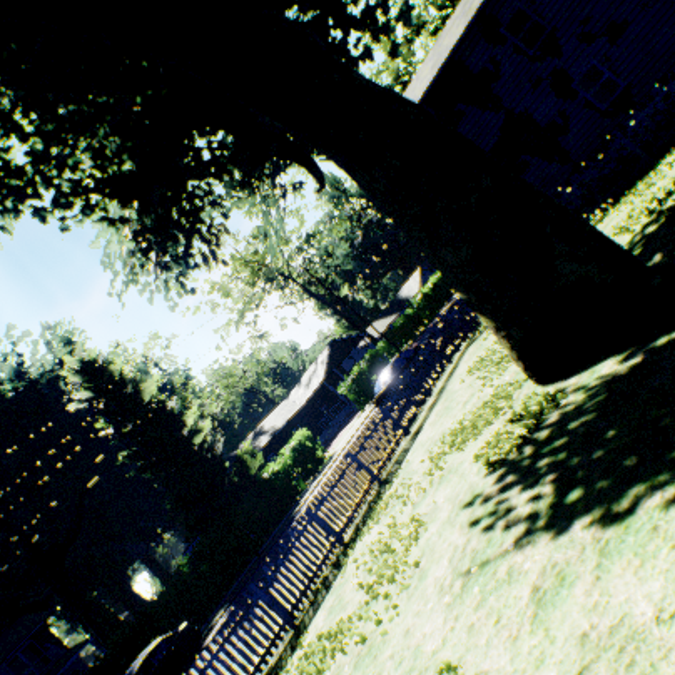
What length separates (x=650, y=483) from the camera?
481 centimetres

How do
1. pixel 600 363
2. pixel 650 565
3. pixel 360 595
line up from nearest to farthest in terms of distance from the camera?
pixel 650 565
pixel 600 363
pixel 360 595

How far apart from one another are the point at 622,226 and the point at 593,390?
7.66 metres

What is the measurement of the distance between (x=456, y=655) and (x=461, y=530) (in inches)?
95.9

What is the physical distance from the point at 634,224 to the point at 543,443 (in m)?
7.62

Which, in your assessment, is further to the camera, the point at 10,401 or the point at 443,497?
the point at 10,401

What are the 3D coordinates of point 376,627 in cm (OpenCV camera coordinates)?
(54, 412, 730)

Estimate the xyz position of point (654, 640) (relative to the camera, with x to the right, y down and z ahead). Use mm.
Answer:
(2028, 1972, 3469)

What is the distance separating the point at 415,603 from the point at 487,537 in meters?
1.32

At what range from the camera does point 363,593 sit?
29.1 feet

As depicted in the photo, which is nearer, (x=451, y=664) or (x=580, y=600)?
(x=580, y=600)

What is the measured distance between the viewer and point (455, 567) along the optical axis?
6726mm

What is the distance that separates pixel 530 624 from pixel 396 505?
7039 mm

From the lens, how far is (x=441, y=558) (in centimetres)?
728

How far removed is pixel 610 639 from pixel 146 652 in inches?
798

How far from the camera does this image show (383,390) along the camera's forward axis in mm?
23677

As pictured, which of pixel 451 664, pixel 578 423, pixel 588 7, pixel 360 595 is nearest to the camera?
pixel 451 664

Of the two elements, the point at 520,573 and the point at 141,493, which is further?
the point at 141,493

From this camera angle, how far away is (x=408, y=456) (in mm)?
14440

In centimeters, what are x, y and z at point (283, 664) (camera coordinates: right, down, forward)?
(-103, 620, 958)

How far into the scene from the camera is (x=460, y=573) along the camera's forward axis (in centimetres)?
646

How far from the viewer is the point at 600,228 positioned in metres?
16.2

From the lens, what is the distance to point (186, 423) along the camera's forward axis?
36.6 metres
